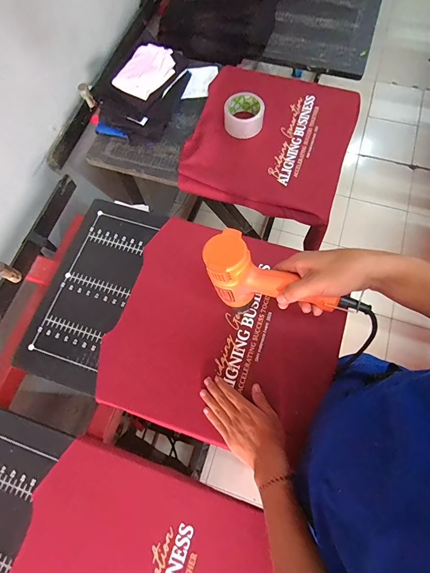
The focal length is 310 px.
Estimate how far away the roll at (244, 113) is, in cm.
74.4
